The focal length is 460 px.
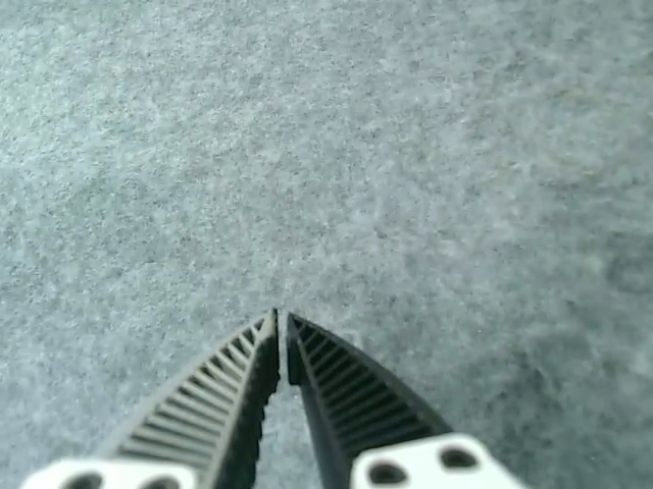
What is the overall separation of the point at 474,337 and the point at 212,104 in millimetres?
147

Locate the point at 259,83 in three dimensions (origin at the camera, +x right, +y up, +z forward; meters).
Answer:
(-0.028, 0.073, 0.202)

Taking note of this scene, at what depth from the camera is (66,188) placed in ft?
0.682

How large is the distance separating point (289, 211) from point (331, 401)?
0.101 meters

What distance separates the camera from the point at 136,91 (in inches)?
8.61

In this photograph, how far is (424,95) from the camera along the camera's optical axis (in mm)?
179

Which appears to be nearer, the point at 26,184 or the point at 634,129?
the point at 634,129

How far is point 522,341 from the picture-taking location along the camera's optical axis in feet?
0.474

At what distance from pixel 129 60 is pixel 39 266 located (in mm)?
107

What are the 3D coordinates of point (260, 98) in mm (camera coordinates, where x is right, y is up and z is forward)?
(-27, 66, 200)

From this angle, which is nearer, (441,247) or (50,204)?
(441,247)

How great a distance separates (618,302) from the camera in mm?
141

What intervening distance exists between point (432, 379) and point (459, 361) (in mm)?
11

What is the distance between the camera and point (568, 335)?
142 mm

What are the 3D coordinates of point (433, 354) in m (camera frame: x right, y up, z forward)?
(0.036, -0.034, 0.150)

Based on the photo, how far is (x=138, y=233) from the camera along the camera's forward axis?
7.55 inches

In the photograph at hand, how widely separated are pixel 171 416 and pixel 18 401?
0.132 m

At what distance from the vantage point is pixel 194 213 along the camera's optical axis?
0.629 feet

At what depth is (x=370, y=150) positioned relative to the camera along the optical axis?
0.179 metres

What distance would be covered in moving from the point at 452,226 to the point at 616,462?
0.275ft
